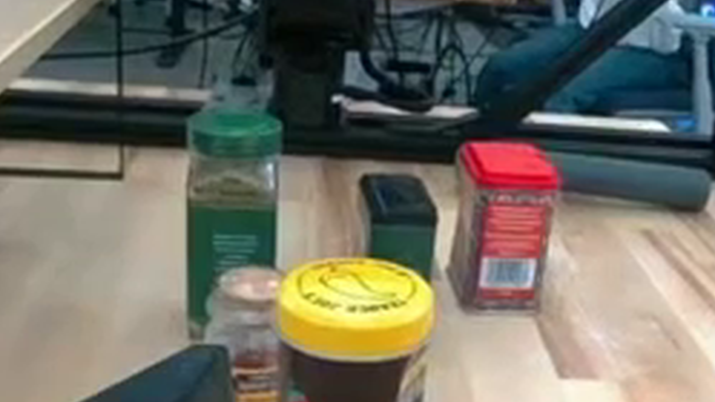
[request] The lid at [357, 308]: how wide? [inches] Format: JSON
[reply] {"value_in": 1.8}
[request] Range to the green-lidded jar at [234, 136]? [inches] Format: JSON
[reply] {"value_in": 17.0}
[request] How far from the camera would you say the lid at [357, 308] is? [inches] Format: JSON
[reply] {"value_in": 10.9}
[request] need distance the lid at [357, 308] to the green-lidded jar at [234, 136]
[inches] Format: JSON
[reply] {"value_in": 7.2}
